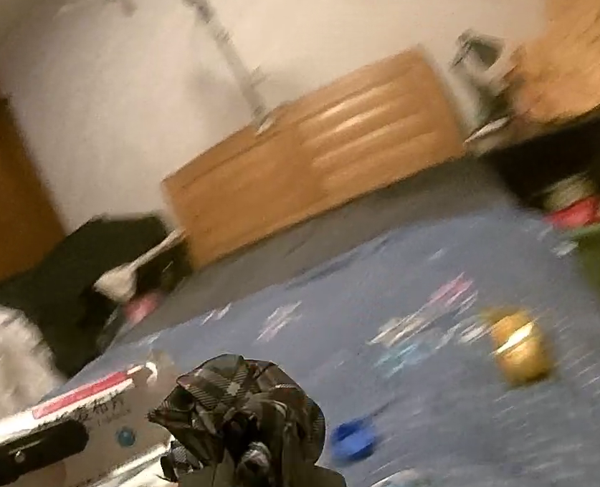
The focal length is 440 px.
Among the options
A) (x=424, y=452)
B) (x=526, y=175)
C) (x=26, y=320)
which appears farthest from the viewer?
(x=26, y=320)

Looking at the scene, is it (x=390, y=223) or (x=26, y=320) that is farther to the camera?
(x=26, y=320)

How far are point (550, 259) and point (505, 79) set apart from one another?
1.360 m

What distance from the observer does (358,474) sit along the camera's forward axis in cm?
32.2

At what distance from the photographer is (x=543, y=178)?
1234 millimetres

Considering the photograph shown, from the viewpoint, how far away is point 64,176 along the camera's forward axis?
2.513 metres

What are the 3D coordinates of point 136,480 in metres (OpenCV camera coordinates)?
(-0.173, 0.249, 0.396)

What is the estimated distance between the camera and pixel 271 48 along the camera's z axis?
77.81 inches

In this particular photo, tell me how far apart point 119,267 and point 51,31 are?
5.415ft

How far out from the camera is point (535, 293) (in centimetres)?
46.8

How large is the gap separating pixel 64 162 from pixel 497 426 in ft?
9.218

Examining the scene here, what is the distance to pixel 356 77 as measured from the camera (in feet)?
6.183

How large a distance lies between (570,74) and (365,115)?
0.918m

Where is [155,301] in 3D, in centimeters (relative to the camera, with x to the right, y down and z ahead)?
(-65.8, 25.4, 193.5)

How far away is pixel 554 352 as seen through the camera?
0.339 meters

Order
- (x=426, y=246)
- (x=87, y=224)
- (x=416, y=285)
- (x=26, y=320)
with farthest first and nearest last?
(x=87, y=224)
(x=26, y=320)
(x=426, y=246)
(x=416, y=285)

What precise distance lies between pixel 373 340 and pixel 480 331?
16.2cm

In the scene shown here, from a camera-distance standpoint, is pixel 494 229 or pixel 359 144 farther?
pixel 359 144

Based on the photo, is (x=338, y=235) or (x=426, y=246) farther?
(x=338, y=235)

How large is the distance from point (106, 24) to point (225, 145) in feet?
3.476

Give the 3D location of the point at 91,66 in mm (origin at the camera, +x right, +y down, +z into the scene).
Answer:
(-1169, -1085, 2236)

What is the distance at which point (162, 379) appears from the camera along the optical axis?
22.6cm

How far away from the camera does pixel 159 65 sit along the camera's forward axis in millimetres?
2141
